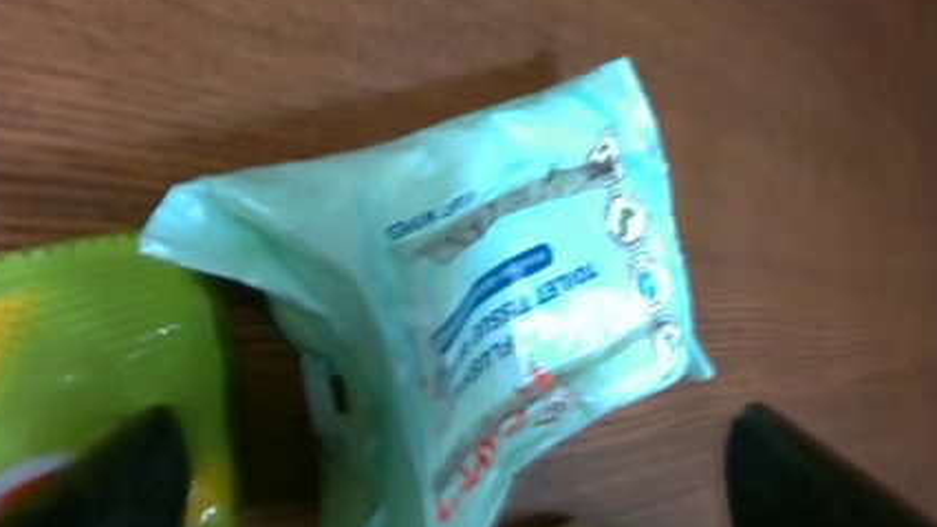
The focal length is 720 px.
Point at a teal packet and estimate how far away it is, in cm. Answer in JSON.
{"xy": [459, 254], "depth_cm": 12.4}
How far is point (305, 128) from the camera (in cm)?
14.0
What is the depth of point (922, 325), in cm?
41.7
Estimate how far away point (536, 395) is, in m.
0.13
